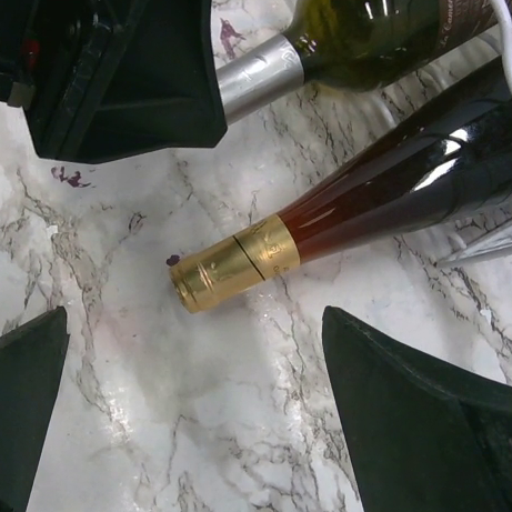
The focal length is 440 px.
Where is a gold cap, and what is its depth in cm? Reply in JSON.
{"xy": [262, 252], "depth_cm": 21.3}
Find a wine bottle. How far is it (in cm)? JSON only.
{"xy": [464, 158], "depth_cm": 20.5}
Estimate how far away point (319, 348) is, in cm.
25.3
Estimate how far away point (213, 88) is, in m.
0.159
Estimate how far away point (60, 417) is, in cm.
24.8
